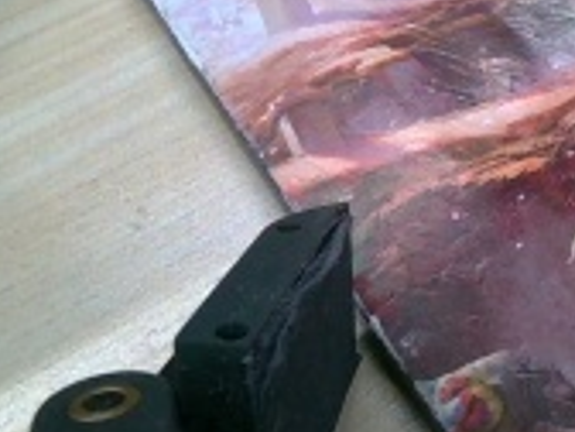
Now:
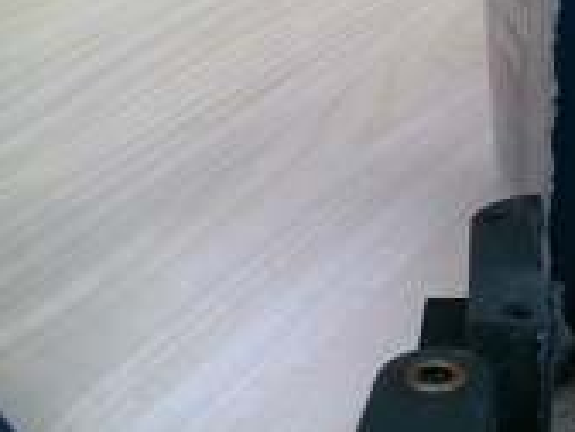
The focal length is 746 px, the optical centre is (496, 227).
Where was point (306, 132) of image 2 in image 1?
out of view
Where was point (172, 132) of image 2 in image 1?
out of view
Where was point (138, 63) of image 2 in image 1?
out of view
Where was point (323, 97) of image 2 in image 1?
out of view
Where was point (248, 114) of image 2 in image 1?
out of view
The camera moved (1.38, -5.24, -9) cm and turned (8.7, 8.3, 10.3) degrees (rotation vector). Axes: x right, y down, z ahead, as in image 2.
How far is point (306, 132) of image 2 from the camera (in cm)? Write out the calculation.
Same point in image 1: out of view, so can't triangulate
Depth ~ 29.9 cm
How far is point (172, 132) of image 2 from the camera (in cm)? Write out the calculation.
Same point in image 1: out of view, so can't triangulate
Depth ~ 29.1 cm
